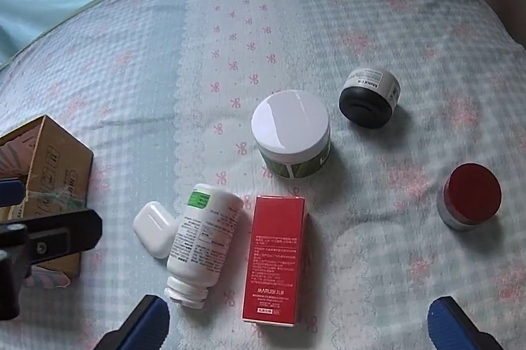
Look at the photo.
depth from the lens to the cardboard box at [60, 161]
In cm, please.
Roughly 27.2 cm

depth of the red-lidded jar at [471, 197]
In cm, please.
Roughly 22.7 cm

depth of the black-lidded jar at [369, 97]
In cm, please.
Roughly 25.8 cm

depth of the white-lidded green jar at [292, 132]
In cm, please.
Roughly 25.0 cm

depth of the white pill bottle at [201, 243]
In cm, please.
Roughly 24.3 cm

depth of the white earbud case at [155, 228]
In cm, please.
Roughly 28.2 cm

